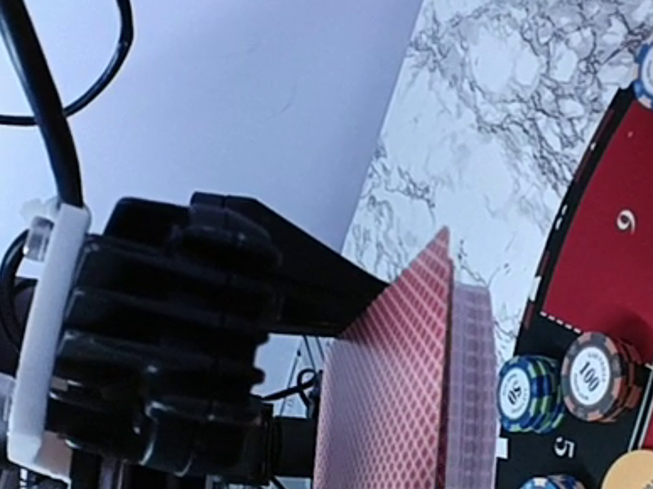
### Need to know the nearer one: the spot at pixel (476, 376) or the spot at pixel (500, 198). Tell me briefly.
the spot at pixel (476, 376)

### What depth does the camera see the spot at pixel (129, 216) at? Tell me briefly.
Roughly 7.5 centimetres.

### Could you estimate how far the spot at pixel (503, 115) is from the camera? Tell me briefly.
Roughly 38.1 centimetres from the viewpoint.

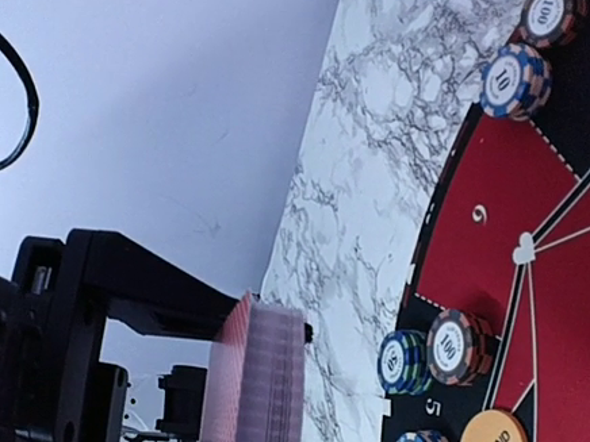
### Need to know the nearer one: the spot at pixel (363, 106) or the spot at pixel (516, 223). Tell me briefly.
the spot at pixel (516, 223)

### What depth does the camera see the spot at pixel (387, 310) at? Tell me briefly.
Roughly 33.4 centimetres.

### Could you estimate how far the spot at pixel (61, 29) is from the camera? Tell me briefly.
Roughly 53.0 centimetres from the viewpoint.

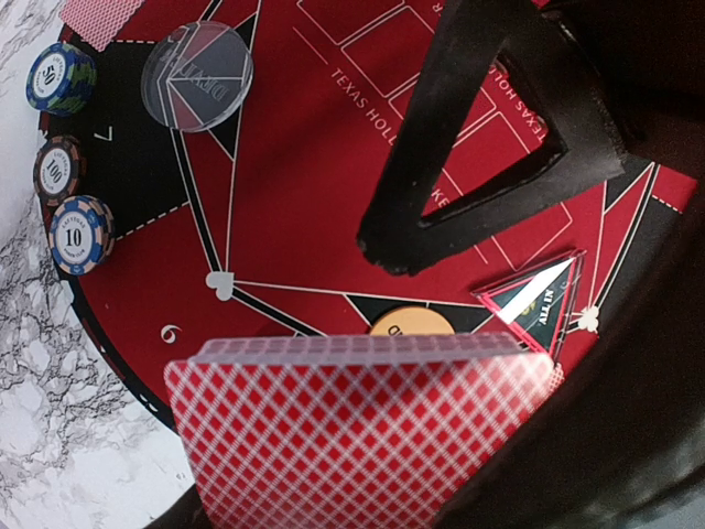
### What depth does the camera see the spot at pixel (339, 241) at? Tell me briefly.
Roughly 18.0 centimetres.

### Could you estimate how far the spot at pixel (232, 115) is from the camera? Tell me briefly.
Roughly 16.8 centimetres from the viewpoint.

